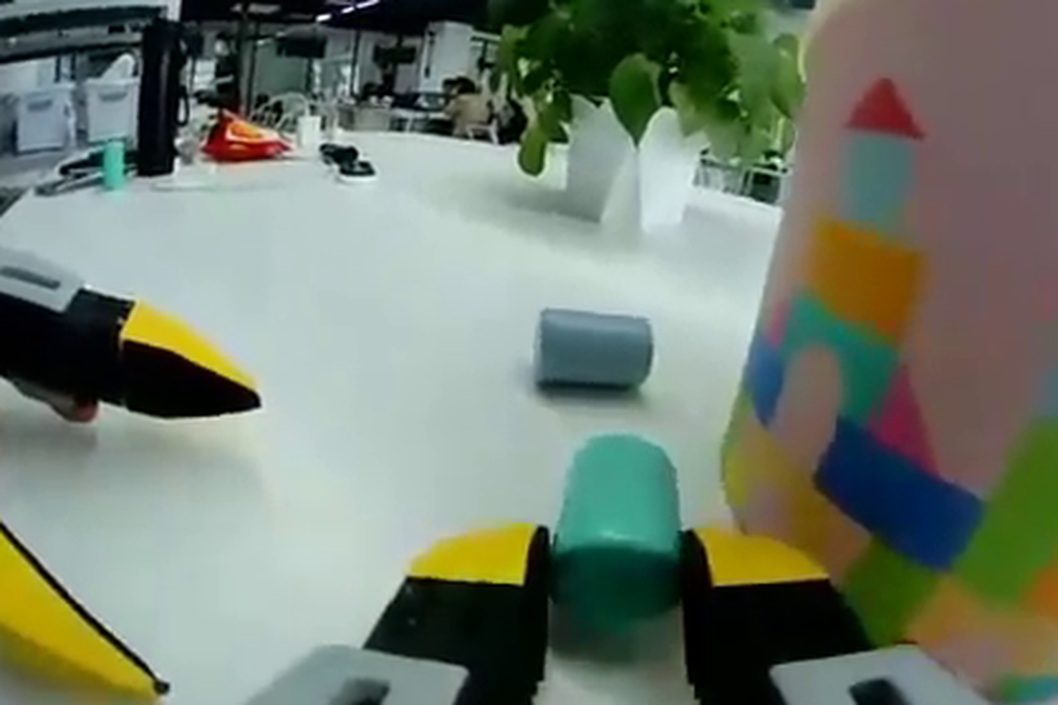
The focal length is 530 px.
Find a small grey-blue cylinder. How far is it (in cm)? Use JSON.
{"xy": [589, 349], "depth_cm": 20.3}
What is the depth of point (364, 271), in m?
0.308
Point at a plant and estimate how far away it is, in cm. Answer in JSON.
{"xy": [640, 29], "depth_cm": 44.1}
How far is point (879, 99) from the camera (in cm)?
9.8
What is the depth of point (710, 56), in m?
0.455
